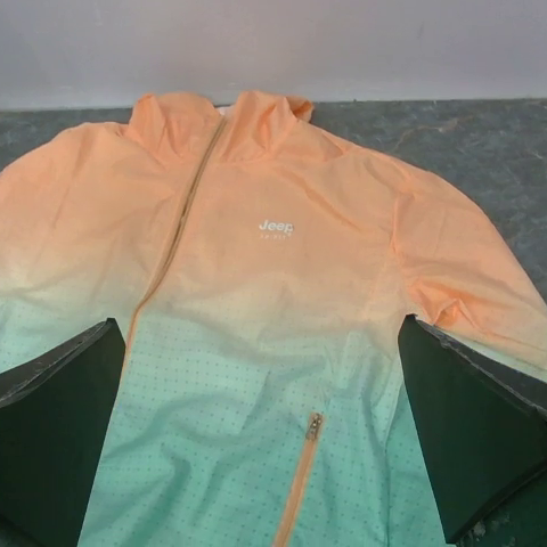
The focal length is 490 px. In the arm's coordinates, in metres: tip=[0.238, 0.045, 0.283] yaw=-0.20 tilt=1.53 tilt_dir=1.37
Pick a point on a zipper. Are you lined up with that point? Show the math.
Zipper: at (299, 483)
Where the gripper would land if lowered straight down: (300, 515)
Error right in the image ≈ -0.001 m
Error up in the image ≈ 0.023 m
Image right, in the arm's axes = (cos(yaw), sin(yaw)) = (cos(-0.20), sin(-0.20)) = (0.980, -0.199)
Image up, in the arm's axes = (-sin(yaw), cos(yaw)) = (0.199, 0.980)
Move = error right * image right + error up * image up = -0.001 * (0.980, -0.199) + 0.023 * (0.199, 0.980) = (0.004, 0.023) m
Target = tip + move = (0.238, 0.045) + (0.004, 0.023) = (0.242, 0.068) m
Distance to move = sqrt(0.004^2 + 0.023^2) = 0.023 m
Lined up (within 0.02 m)? 0.023 >= 0.02, so no
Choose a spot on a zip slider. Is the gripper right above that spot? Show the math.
Zip slider: at (316, 418)
Where the gripper would land if lowered straight down: (300, 515)
Error right in the image ≈ 0.017 m
Error up in the image ≈ 0.074 m
Image right, in the arm's axes = (cos(yaw), sin(yaw)) = (cos(-0.20), sin(-0.20)) = (0.980, -0.199)
Image up, in the arm's axes = (-sin(yaw), cos(yaw)) = (0.199, 0.980)
Move = error right * image right + error up * image up = 0.017 * (0.980, -0.199) + 0.074 * (0.199, 0.980) = (0.031, 0.069) m
Target = tip + move = (0.238, 0.045) + (0.031, 0.069) = (0.269, 0.114) m
Distance to move = sqrt(0.031^2 + 0.069^2) = 0.076 m
Lined up (within 0.02 m)? 0.076 >= 0.02, so no
